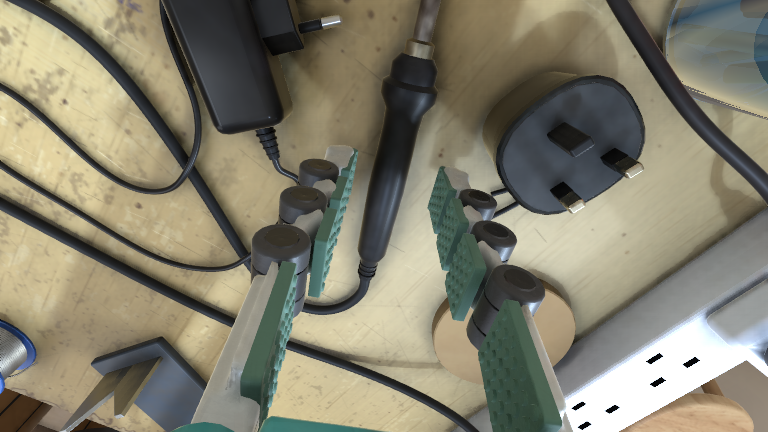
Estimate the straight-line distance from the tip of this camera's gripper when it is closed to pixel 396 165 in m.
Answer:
0.024

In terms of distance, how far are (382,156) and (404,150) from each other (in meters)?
0.011

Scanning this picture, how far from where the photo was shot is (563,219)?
0.201 metres

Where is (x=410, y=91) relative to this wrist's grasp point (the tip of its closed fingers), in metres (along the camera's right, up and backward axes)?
(0.007, 0.043, 0.003)

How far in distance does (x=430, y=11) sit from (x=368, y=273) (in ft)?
0.434

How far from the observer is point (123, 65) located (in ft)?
0.545

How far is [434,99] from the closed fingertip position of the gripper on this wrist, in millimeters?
46

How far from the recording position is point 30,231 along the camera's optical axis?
0.686 ft

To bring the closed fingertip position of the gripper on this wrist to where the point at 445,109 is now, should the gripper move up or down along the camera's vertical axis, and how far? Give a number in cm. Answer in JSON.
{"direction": "up", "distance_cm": 4.4}

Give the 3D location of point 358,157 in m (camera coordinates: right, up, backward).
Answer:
(-0.013, 0.030, -0.186)

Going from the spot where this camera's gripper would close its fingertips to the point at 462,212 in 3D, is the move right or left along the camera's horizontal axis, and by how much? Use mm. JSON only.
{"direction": "right", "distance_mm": 24}

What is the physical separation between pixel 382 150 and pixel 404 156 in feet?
0.035

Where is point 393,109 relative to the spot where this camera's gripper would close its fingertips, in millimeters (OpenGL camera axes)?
(0, 39, -5)

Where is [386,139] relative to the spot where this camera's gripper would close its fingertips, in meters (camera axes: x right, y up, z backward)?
(-0.003, 0.028, -0.013)

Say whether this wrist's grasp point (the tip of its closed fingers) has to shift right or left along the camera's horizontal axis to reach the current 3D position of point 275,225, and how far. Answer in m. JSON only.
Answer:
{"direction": "left", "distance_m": 0.033}

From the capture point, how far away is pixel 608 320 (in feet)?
0.767

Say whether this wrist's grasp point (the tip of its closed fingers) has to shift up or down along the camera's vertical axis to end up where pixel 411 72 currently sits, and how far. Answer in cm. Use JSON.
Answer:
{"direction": "up", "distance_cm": 5.1}

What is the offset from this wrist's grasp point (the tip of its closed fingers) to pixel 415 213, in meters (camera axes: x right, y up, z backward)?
(0.013, -0.006, -0.051)

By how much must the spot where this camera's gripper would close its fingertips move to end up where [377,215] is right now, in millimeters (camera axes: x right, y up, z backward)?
(-8, -7, -31)

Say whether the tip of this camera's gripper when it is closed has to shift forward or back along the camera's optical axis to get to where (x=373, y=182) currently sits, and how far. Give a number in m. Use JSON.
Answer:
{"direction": "forward", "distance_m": 0.026}
